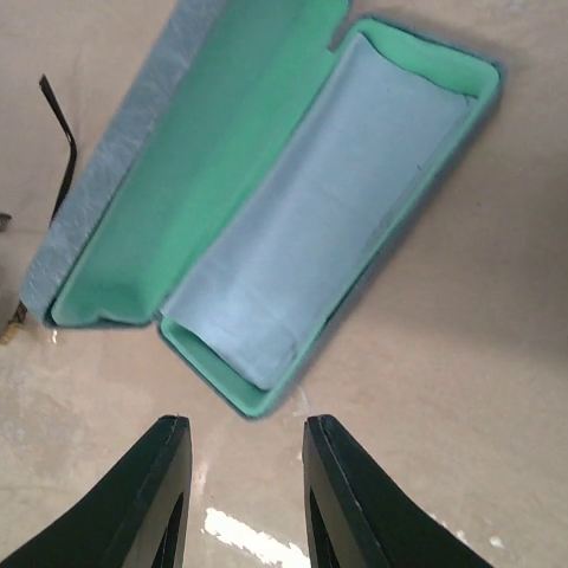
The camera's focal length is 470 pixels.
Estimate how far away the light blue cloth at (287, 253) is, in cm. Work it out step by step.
Physical size ~ 14.2 cm
Edge pixels: (217, 352), (414, 74)
Size in the image = sqrt((414 - 217)**2 + (352 - 74)**2) = 341 px
Depth = focal length * physical size / size in the image = 470 * 14.2 / 341 = 19.6 cm
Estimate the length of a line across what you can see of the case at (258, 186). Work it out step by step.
Physical size ~ 10.8 cm
Edge pixels: (120, 107), (383, 258)
Size in the image = sqrt((383 - 120)**2 + (258 - 107)**2) = 303 px
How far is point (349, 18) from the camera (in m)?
0.20
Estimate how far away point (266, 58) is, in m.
0.18
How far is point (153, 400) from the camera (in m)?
0.23
